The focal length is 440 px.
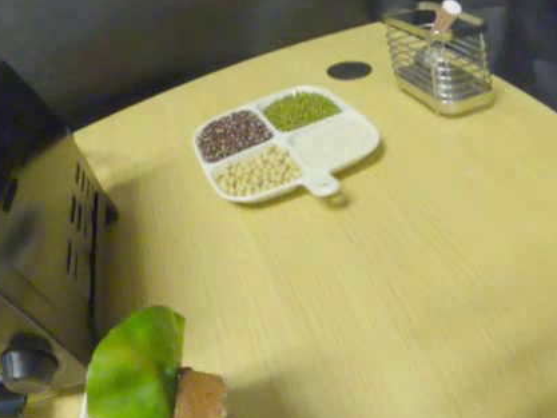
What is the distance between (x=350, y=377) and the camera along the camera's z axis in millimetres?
230

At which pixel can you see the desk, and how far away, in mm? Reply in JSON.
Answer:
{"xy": [433, 307], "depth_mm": 253}

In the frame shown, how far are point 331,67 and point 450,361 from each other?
15.92 inches

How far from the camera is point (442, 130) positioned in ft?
1.23

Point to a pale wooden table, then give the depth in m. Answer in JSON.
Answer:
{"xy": [500, 307], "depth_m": 0.243}

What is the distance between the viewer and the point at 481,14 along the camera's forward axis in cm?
63.9

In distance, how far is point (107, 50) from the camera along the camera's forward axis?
0.54 m

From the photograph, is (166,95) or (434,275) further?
(166,95)

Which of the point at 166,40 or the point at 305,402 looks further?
the point at 166,40

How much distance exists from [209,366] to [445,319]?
0.490ft

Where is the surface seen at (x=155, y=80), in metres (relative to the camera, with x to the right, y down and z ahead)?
(-0.165, -0.217, 0.594)

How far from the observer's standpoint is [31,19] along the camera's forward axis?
0.47 metres

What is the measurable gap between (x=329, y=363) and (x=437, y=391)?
6.7 centimetres

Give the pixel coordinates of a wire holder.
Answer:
(440, 59)

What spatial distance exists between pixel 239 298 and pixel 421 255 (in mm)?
127

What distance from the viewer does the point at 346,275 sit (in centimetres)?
28.2

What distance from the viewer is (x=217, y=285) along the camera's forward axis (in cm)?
29.8

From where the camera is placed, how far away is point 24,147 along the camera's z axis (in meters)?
0.26

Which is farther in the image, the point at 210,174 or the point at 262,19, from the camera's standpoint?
the point at 262,19

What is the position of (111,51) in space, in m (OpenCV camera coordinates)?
(-0.213, -0.260, 0.543)
